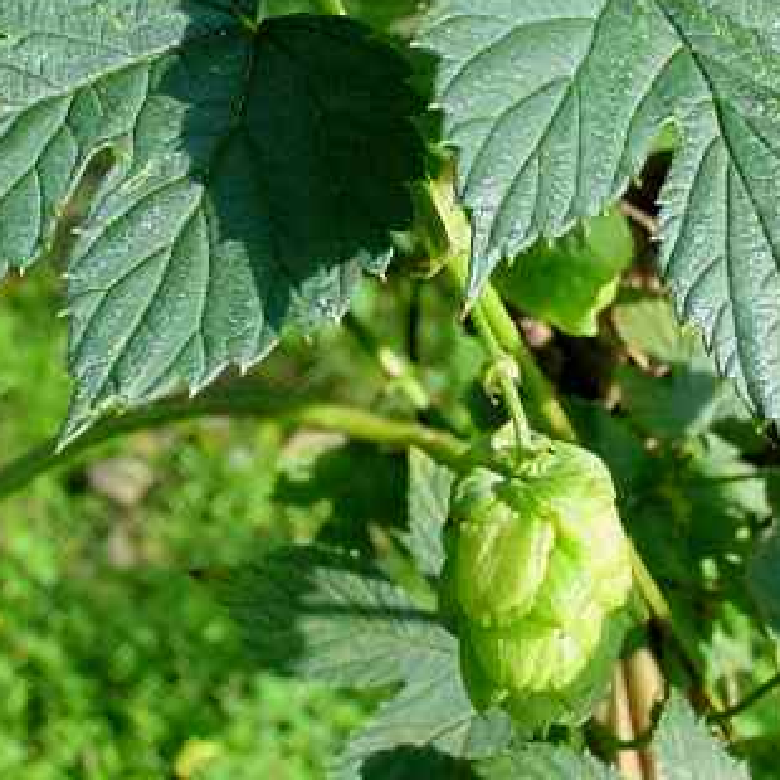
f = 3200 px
Quick one: depth of the green hop cone at (537, 582) in cm? Approximately 35.9 cm
Which object, the young leaf at (735, 114) or the green stem at (147, 421), has more distance to the camera? The green stem
How much is the distance from the green hop cone at (537, 582) to the green stem at (147, 421) in cm? Approximately 13.4 cm
What is the longest measurement of the green hop cone at (537, 582) in cm? Approximately 3.3 cm
Check whether the width of the green hop cone at (537, 582) is under 4 cm. Answer yes or no. Yes
